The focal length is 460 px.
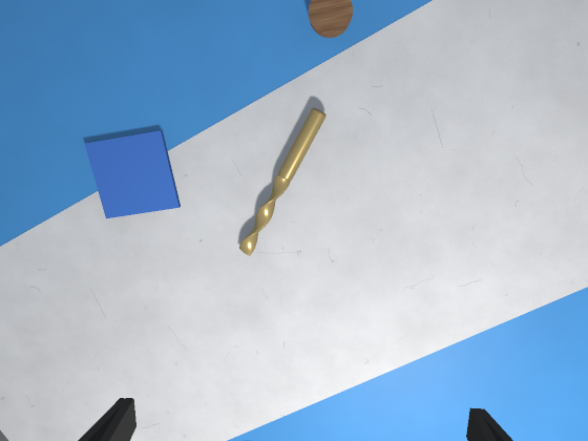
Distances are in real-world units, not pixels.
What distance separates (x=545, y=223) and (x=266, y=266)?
0.716 feet

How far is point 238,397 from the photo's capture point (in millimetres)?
415

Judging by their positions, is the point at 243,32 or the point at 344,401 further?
the point at 344,401

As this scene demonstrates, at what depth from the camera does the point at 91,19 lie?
0.330 metres

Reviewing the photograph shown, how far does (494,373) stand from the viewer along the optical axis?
15.48 inches

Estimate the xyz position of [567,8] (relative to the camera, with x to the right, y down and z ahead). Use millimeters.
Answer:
(185, -143, 310)

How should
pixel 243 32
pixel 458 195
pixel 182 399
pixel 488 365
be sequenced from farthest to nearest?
pixel 182 399
pixel 488 365
pixel 458 195
pixel 243 32

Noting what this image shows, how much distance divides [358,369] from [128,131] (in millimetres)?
269

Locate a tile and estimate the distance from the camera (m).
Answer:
(133, 174), 0.357 m

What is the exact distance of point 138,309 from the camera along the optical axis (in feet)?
1.296

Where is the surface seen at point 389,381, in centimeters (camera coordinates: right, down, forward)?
(8.1, 13.8, 40.1)

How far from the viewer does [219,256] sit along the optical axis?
1.236 ft

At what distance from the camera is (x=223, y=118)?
0.345 meters

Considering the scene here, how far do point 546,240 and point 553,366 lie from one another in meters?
0.113

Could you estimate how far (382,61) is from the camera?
0.326m

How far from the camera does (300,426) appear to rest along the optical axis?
1.378 ft

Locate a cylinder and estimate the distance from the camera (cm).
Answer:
(330, 12), 29.9 cm

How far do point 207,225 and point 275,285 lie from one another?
7.4 centimetres
